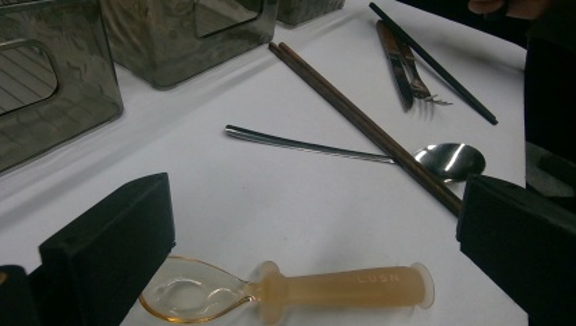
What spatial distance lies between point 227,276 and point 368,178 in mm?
113

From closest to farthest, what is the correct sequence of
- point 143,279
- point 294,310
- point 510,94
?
1. point 143,279
2. point 294,310
3. point 510,94

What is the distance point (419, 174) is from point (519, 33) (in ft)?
1.504

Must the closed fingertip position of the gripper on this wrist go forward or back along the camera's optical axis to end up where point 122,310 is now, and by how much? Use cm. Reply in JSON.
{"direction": "back", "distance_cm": 5.0}

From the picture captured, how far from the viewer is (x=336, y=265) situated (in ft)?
0.501

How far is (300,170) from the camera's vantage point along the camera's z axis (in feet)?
0.635

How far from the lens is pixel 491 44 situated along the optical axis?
44.7cm

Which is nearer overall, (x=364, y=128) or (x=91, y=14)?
(x=91, y=14)

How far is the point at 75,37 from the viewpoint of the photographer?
14.6 cm

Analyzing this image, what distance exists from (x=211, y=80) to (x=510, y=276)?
229mm

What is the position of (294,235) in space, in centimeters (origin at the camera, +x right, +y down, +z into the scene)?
(0.3, 3.9, 16.0)

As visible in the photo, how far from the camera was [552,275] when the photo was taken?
0.061 m

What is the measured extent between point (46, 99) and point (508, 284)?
0.664 feet

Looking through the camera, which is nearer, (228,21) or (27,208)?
(27,208)

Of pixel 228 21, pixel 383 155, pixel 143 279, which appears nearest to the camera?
pixel 143 279

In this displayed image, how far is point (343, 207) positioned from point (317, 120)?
0.082 m

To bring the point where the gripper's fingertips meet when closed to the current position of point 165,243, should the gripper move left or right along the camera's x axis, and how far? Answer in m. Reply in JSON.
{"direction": "left", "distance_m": 0.043}

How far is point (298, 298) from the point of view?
0.418ft

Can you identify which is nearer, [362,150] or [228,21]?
[362,150]

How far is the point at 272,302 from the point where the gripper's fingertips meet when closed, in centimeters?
5.5

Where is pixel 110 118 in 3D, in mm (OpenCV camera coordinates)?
(-115, -29, 190)

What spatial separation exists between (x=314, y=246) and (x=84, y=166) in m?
0.135

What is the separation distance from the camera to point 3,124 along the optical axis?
139 mm

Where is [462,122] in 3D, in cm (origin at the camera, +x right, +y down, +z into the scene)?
(16.4, -3.8, 27.5)

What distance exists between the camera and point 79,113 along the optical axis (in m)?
0.169

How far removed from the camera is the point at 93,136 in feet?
0.590

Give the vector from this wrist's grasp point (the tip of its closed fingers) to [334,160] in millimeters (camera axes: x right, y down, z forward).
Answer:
(23, -9, 92)
